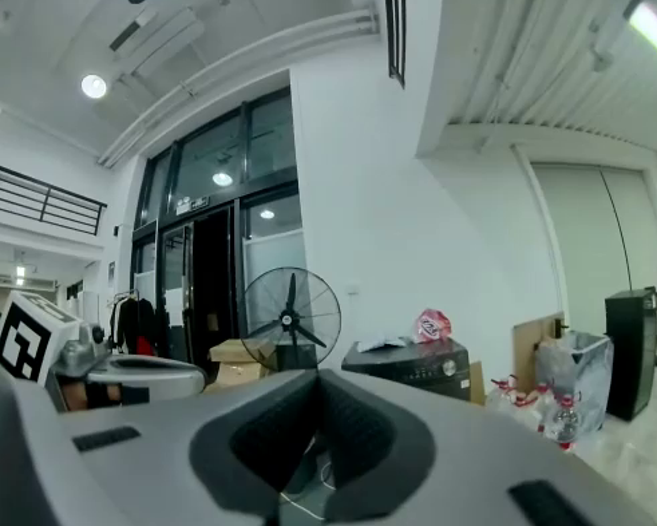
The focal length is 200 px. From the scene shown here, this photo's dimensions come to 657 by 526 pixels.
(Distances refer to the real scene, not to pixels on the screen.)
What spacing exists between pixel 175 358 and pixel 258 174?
2.948 m

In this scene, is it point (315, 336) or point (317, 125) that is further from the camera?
point (317, 125)

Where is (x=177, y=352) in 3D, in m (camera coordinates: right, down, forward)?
(-2.186, 1.299, 2.339)

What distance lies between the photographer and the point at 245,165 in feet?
8.795

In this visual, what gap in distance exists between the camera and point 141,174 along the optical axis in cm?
319.1

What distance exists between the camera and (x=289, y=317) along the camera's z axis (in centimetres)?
139.3

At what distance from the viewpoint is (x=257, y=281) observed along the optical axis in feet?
4.910

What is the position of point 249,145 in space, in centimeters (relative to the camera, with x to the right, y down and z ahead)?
(-122.1, -187.2, 280.8)

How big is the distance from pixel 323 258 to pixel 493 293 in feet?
4.984

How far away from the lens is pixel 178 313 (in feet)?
7.960

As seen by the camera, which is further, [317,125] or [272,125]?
[272,125]

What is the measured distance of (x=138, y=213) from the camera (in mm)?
3100

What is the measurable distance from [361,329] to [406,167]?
5.084ft

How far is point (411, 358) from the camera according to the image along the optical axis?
850 mm

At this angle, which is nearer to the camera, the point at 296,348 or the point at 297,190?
the point at 296,348

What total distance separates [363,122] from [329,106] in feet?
1.709

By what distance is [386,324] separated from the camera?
1616 millimetres

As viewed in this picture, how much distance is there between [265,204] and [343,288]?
1.600 meters

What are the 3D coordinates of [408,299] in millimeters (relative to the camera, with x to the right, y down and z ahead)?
(667, 296, 1611)

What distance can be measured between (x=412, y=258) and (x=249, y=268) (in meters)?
1.810

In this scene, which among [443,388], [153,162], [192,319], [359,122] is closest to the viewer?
[443,388]

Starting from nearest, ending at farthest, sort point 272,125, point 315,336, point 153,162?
1. point 315,336
2. point 272,125
3. point 153,162

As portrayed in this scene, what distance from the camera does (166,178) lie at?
2976 millimetres
